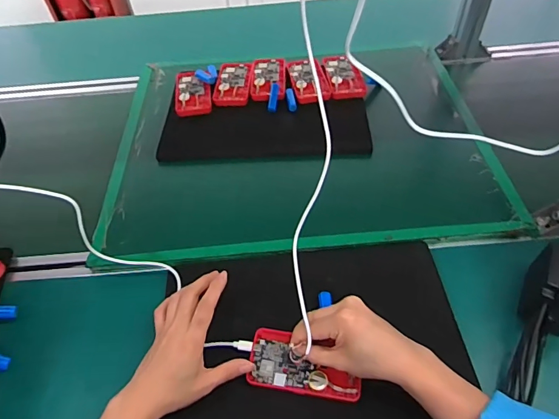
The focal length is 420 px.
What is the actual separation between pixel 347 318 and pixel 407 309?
0.485 ft

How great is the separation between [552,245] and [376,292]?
208 millimetres

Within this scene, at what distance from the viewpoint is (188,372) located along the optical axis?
0.417 metres

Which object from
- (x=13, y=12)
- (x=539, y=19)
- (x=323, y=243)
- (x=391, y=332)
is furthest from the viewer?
(x=13, y=12)

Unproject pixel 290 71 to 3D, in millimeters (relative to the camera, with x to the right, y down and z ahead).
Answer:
(20, -260, 781)

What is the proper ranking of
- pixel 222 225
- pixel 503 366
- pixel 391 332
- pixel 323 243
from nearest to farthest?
pixel 391 332 → pixel 503 366 → pixel 323 243 → pixel 222 225

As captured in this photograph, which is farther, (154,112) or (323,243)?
(154,112)

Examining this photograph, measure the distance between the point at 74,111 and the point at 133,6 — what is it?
4.615 feet

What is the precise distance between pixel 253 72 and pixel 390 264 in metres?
0.469

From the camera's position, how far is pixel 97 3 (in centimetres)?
204.7

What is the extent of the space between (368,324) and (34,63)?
1276 mm

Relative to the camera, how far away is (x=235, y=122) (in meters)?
0.729

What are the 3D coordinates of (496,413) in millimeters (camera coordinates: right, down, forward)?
(183, 173, 353)

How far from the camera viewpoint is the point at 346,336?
38.4cm

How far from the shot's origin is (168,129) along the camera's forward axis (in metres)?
0.717

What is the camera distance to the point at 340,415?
42.4 cm

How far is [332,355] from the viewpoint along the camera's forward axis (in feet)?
1.330

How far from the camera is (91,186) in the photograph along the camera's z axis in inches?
32.85

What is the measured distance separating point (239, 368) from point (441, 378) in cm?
19.6

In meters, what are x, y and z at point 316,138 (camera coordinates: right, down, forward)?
(0.060, -0.117, 0.682)

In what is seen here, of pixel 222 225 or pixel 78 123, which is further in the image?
pixel 78 123

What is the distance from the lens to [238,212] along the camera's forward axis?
2.080 ft

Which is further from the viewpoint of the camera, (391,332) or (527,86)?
(527,86)
